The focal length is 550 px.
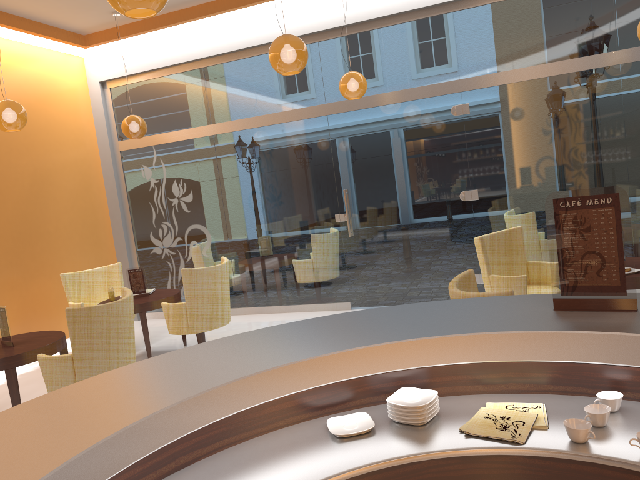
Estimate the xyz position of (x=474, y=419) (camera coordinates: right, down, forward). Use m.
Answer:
(0.50, 0.58, 1.78)

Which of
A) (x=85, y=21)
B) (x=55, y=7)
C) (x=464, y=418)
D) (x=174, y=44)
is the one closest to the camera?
(x=464, y=418)

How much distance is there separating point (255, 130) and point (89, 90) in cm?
263

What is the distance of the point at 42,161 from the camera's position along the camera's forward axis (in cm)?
705

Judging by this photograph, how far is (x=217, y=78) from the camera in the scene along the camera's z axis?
290 inches

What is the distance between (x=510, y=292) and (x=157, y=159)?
6.23m

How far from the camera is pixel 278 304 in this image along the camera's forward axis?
24.7 ft

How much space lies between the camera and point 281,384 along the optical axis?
1.72m

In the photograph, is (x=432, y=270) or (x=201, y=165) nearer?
(x=432, y=270)

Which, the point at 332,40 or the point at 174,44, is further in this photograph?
the point at 174,44

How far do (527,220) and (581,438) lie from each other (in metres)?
5.12

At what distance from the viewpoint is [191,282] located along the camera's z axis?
5381 mm

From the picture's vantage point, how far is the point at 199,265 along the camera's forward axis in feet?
25.7

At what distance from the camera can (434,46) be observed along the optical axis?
6.42 m

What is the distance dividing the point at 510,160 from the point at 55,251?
18.8 feet

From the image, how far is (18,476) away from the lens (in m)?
1.20

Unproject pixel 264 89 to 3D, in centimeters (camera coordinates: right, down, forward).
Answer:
(-72, -195, 717)

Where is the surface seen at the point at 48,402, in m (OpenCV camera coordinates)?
(-0.81, 0.49, 1.66)

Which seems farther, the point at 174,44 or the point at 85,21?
the point at 174,44

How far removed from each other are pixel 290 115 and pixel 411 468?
19.5ft

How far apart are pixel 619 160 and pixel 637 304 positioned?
4.72 metres

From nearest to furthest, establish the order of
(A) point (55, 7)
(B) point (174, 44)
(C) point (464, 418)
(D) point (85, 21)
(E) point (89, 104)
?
(C) point (464, 418)
(A) point (55, 7)
(D) point (85, 21)
(B) point (174, 44)
(E) point (89, 104)

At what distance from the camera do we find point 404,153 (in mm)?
6698
